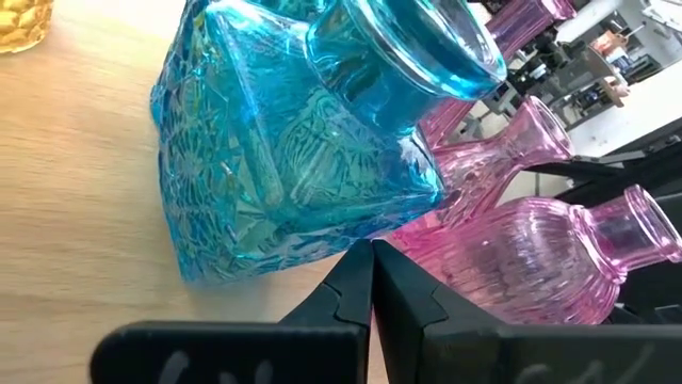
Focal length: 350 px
Q: i need the depth for the pink vases at <532, 256>
Roughly is fine.
A: Approximately 5 inches.
Q: Do you think pixel <63, 186> or pixel <301, 163> is closer to the camera?
A: Pixel <301, 163>.
Q: How far apart, point to point, are pixel <301, 163> and the pink vases at <532, 256>? Roughly is fine.
A: Approximately 4 inches.
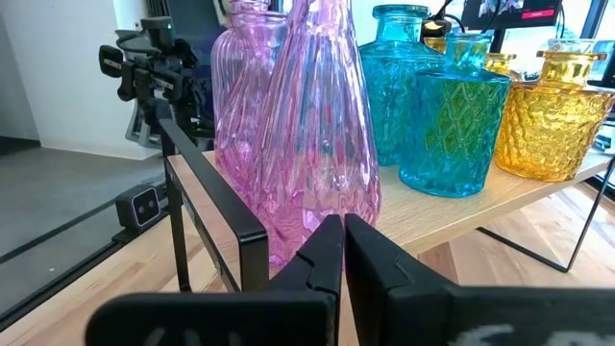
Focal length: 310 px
Q: i need the depth for pixel <288, 184>
Roughly is fine.
A: Approximately 5 inches.
Q: Do you think pixel <438, 316> or the pink vases at <317, 135> is closer to the camera?
A: Pixel <438, 316>.
Q: How far apart, point to point, are pixel <438, 316> and the pink vases at <317, 135>? Roughly is fine.
A: Approximately 4 inches.
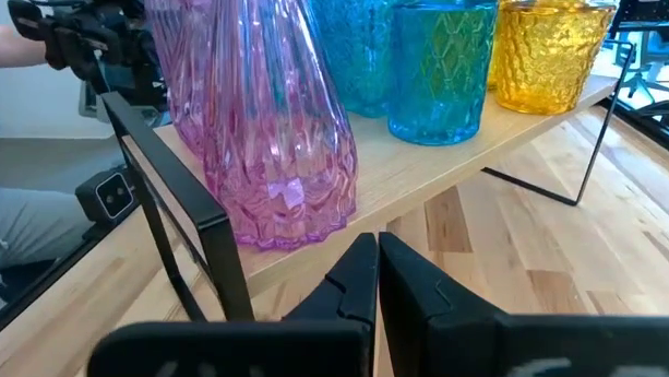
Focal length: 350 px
Q: i need the depth for the shelf at <467, 158>
Roughly is fine.
A: Approximately 8 inches.
Q: Do you think pixel <273, 237> or pixel <163, 304> is closer to the camera?
A: Pixel <273, 237>.
Q: How far apart, point to point, are pixel <191, 211> and the shelf at <467, 158>? Roughly is fine.
A: Approximately 6 inches.
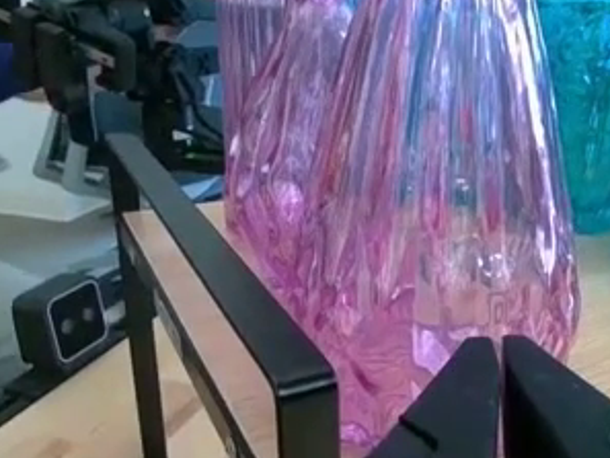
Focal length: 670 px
Q: i need the depth for the pink vases at <454, 169>
Roughly is fine.
A: Approximately 5 inches.
Q: Do you think pixel <255, 214> or pixel <200, 424> is closer to the camera?
A: Pixel <255, 214>.
Q: How far apart, point to point, are pixel <200, 424> and the pink vases at <454, 169>? Roughly is fine.
A: Approximately 12 inches.
